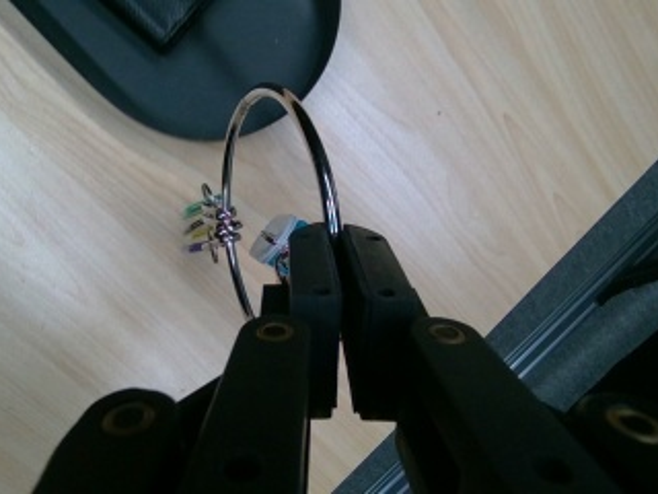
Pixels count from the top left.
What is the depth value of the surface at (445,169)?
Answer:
32.5 cm.
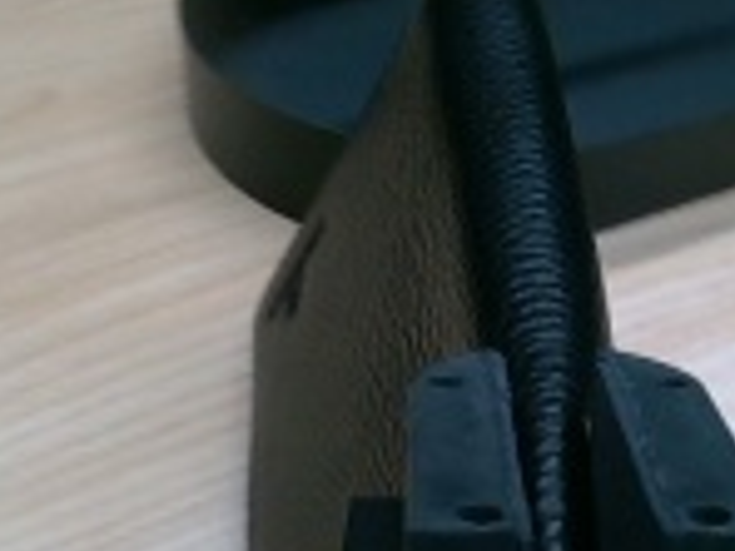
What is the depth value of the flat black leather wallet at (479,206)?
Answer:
14.7 cm.
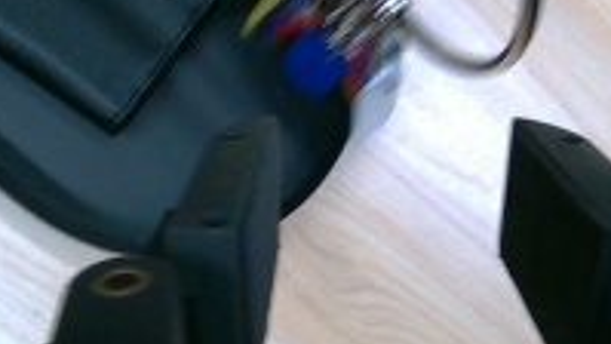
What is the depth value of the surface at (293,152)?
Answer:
27.9 cm.
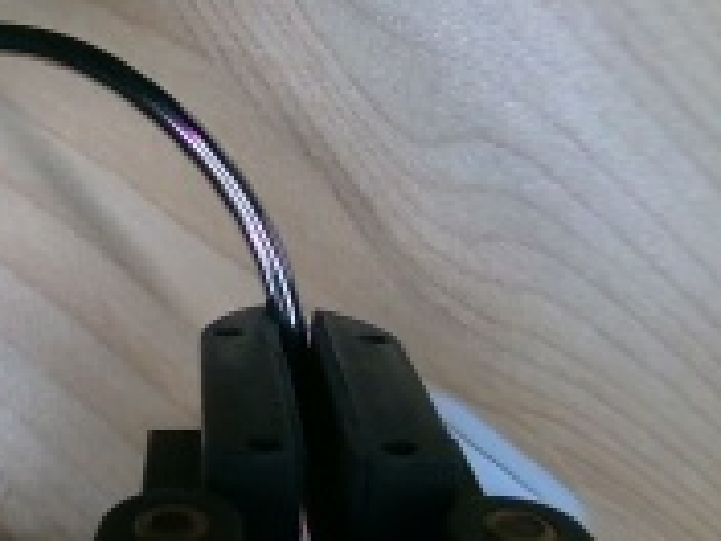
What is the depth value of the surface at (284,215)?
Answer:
14.5 cm.
